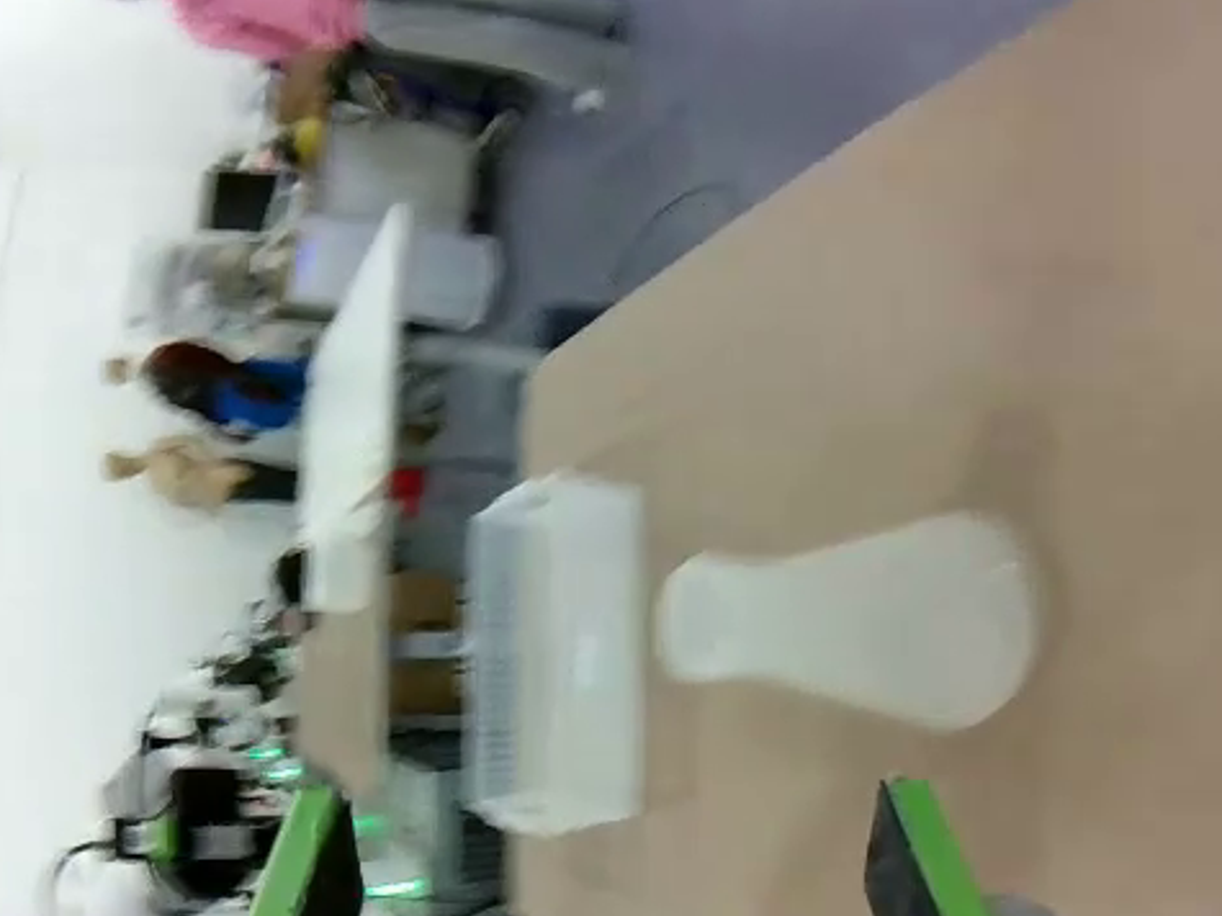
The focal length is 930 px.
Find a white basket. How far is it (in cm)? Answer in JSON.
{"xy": [587, 603], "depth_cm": 72.8}
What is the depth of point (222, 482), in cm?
398.7
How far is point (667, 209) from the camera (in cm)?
252.0
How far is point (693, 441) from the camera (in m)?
0.697
